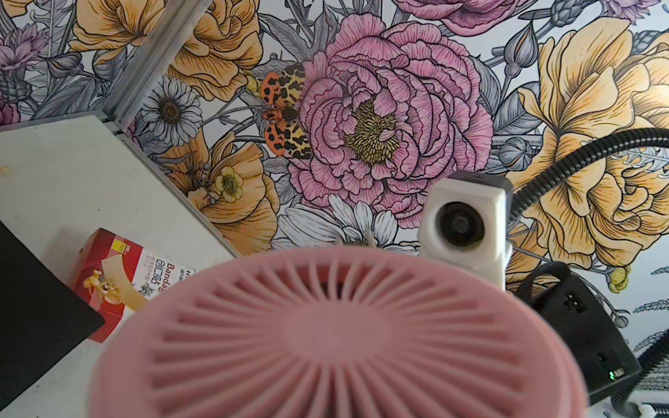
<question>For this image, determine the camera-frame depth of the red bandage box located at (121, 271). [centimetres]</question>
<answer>Approximately 49.8 centimetres.</answer>
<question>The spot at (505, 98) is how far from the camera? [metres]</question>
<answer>Approximately 0.621 metres.</answer>
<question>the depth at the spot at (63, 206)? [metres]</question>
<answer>Approximately 0.550 metres.</answer>
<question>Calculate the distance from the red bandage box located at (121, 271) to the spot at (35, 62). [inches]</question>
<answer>Approximately 12.0 inches.</answer>
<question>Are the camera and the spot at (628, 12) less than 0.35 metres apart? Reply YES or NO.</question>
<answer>NO.</answer>
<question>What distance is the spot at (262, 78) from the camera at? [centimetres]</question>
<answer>Approximately 69.8 centimetres.</answer>
